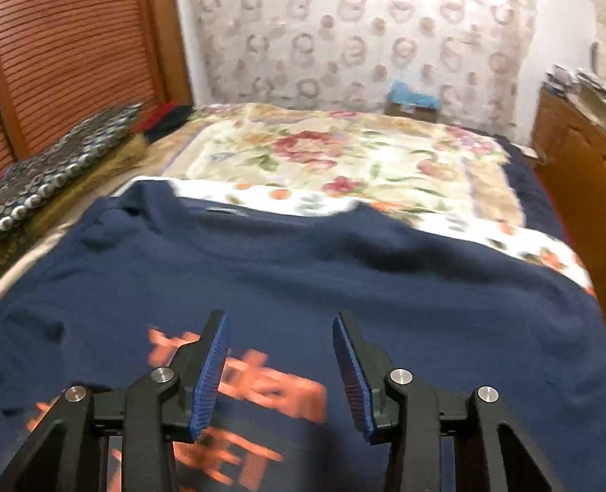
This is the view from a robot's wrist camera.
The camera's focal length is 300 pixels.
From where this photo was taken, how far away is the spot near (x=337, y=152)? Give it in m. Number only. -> 0.987
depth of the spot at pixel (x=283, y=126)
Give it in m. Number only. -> 1.171
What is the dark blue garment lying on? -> Flower-patterned bedding
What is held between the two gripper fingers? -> Nothing, they are open
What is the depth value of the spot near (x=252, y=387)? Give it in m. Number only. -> 0.157
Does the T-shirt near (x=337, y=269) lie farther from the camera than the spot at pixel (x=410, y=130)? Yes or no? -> no
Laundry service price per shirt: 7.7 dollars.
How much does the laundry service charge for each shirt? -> The laundry service charges 7.7 dollars per shirt.
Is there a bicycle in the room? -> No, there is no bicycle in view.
